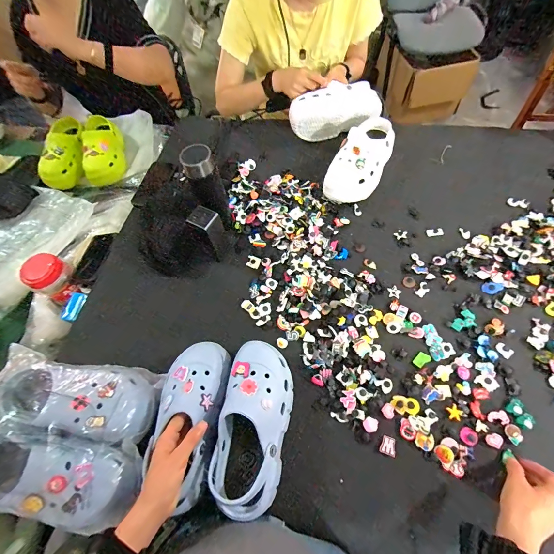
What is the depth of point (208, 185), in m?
0.605
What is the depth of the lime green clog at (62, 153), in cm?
92.9
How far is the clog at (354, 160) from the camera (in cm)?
70.9
